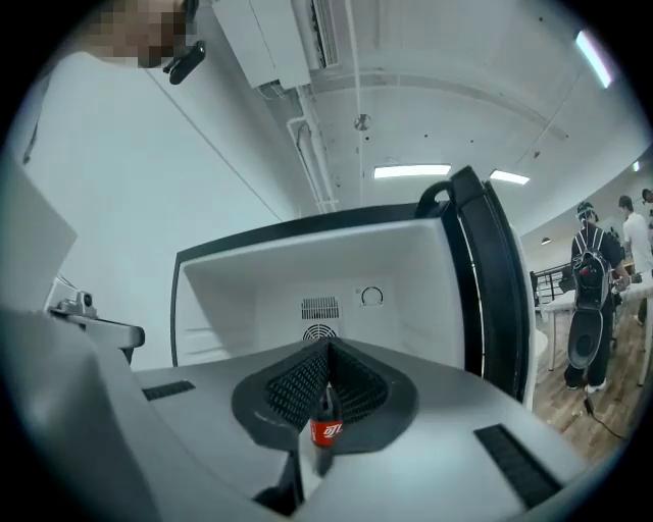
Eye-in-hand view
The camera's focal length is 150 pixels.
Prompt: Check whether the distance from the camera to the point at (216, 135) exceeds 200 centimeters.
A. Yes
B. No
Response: B. No

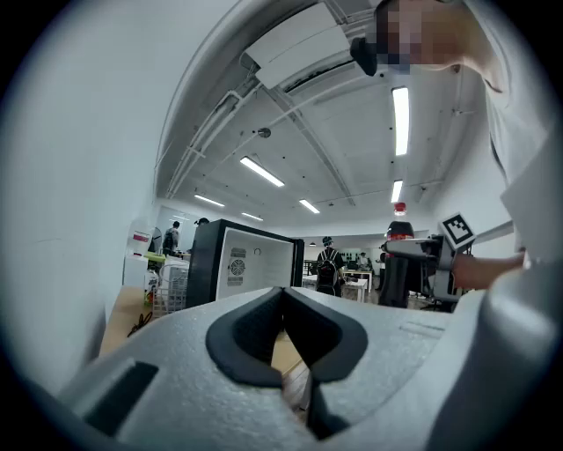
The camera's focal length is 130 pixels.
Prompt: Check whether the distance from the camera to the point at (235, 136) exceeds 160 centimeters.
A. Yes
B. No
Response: A. Yes

